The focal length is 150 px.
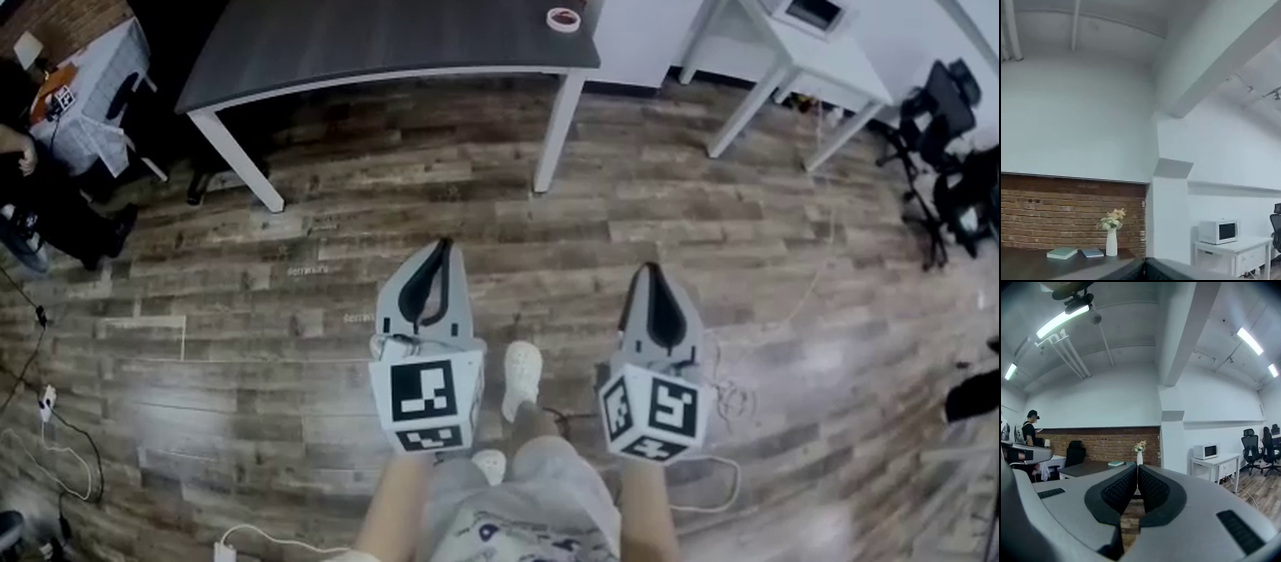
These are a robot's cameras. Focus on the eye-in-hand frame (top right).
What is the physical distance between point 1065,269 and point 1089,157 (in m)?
0.939

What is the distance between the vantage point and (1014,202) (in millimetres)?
1078

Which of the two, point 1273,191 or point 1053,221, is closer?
point 1053,221

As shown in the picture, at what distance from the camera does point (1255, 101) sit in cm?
261.7

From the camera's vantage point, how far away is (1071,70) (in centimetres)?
171.4

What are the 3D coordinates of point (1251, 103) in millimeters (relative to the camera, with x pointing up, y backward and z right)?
(803, -2686, 2073)

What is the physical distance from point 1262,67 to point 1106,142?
8.047 feet

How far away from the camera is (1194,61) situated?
1314mm

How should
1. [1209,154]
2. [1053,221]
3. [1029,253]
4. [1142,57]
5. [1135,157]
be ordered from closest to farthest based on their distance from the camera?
[1029,253] → [1053,221] → [1135,157] → [1209,154] → [1142,57]

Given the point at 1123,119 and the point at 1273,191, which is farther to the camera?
the point at 1273,191

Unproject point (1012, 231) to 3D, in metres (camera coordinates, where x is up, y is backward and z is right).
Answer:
(-0.712, -0.962, -1.143)

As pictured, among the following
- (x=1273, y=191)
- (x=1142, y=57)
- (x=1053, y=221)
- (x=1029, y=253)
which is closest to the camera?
(x=1029, y=253)

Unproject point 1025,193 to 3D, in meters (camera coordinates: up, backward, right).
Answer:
(-0.424, -1.147, -1.051)

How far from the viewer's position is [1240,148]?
2258mm

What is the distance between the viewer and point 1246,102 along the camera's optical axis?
8.887ft

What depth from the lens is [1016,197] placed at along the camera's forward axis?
1108mm

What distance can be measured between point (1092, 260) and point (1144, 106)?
1635 millimetres

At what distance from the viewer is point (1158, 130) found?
59.76 inches

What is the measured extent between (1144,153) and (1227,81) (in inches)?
75.27

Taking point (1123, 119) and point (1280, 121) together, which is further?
point (1280, 121)

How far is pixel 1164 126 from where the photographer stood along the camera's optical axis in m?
1.570

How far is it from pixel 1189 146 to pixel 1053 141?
1.321 meters

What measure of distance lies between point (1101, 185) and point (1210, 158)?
1387 mm
